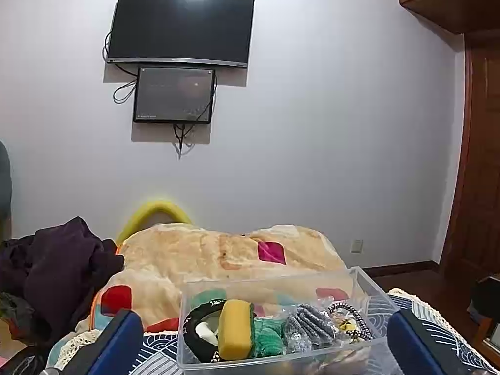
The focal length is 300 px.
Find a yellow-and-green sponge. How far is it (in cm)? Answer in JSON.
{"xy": [235, 330], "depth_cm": 27.1}
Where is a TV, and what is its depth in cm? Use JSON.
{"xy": [179, 27], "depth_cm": 123.8}
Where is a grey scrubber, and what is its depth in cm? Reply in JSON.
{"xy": [307, 328], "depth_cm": 32.1}
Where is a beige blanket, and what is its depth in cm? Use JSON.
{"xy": [216, 259], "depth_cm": 82.7}
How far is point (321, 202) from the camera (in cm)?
184.9
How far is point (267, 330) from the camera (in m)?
0.320
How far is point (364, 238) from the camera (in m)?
2.040
